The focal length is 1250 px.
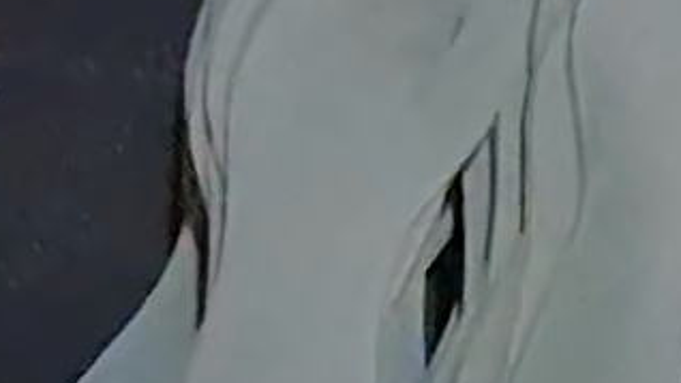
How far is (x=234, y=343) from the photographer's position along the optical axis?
14.83 inches

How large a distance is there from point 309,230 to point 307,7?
0.080 metres

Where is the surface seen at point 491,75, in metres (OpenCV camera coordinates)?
(0.051, -0.039, 0.424)

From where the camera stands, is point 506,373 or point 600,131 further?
point 600,131

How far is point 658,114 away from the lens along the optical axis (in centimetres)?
43.4

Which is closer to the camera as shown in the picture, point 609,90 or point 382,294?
point 382,294

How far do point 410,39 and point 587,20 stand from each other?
6.7 cm

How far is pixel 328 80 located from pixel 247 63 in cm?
2.8

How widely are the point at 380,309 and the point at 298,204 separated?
0.043 m

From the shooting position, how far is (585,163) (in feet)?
1.386

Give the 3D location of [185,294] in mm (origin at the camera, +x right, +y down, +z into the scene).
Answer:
(-50, 33, 407)

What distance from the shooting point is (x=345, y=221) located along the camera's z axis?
40.2 centimetres

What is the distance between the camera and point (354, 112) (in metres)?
0.414

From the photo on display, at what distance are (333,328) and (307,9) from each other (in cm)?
11.2

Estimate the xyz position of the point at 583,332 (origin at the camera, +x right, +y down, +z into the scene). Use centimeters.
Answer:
(7.8, 4.5, 39.8)

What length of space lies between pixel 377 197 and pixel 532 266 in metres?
0.055

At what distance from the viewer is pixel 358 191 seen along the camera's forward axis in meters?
0.406

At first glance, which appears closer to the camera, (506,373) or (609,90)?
(506,373)

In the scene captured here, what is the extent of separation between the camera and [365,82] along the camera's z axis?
1.369 feet

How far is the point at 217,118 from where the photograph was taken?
1.376ft

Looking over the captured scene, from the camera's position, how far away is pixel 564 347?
39.4cm
